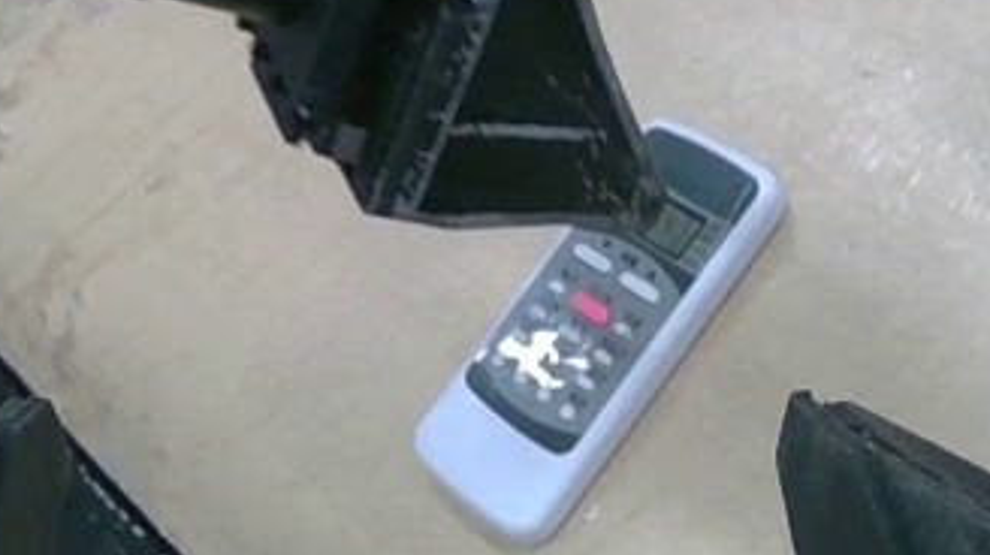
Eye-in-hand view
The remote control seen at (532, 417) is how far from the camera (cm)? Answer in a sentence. The distance between the lens and the remote control seen at (532, 417) is 38.8 centimetres.
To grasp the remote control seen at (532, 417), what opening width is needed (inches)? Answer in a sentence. The remote control seen at (532, 417) is approximately 2.1 inches in width.
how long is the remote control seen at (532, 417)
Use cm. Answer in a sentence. In real life, the remote control seen at (532, 417) is about 13.3 centimetres long.
